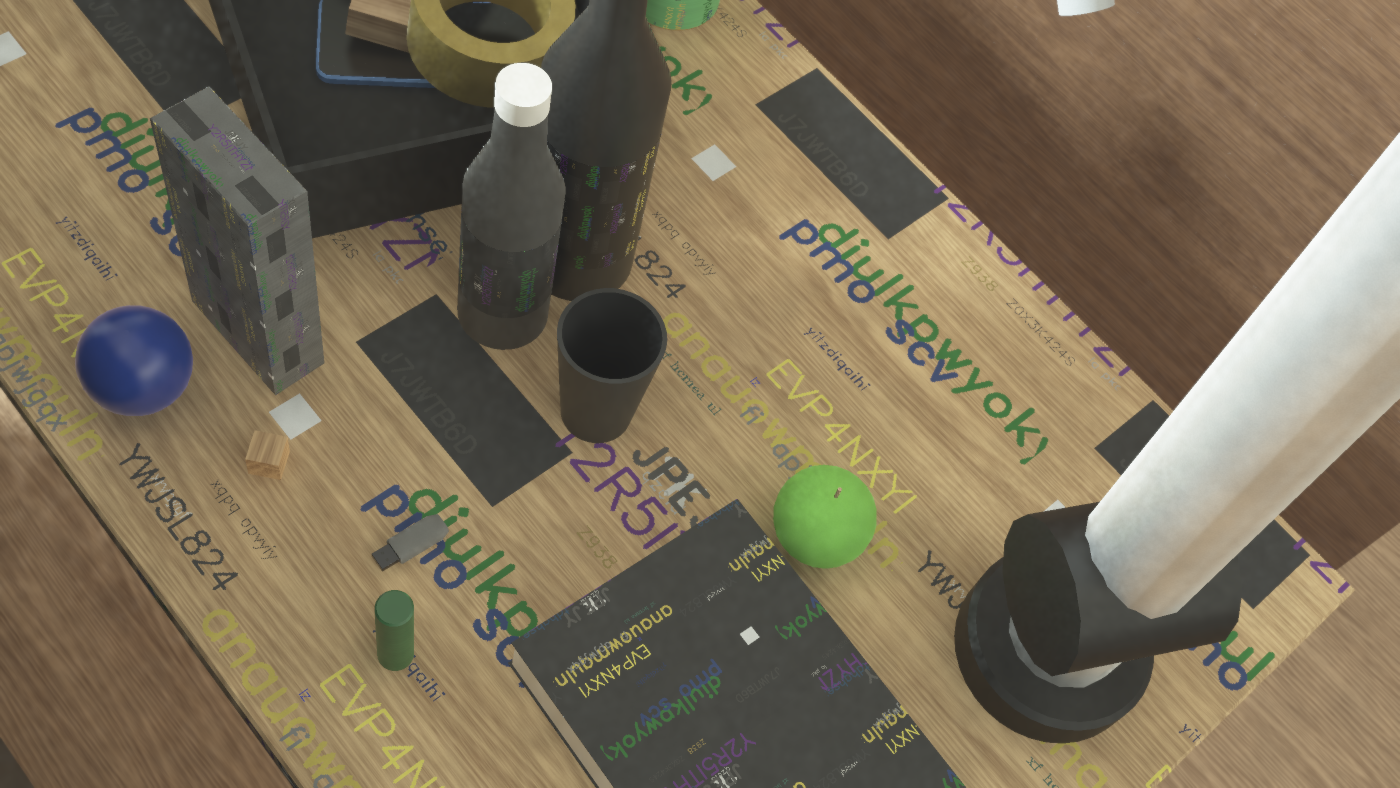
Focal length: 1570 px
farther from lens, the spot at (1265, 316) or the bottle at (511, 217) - The bottle at (511, 217)
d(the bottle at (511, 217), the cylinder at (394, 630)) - 9.5 in
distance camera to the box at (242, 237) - 33.1 in
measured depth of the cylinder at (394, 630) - 33.5 in
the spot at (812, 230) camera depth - 43.7 in
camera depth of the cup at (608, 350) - 39.1 in
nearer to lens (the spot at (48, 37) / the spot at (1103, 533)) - The spot at (1103, 533)
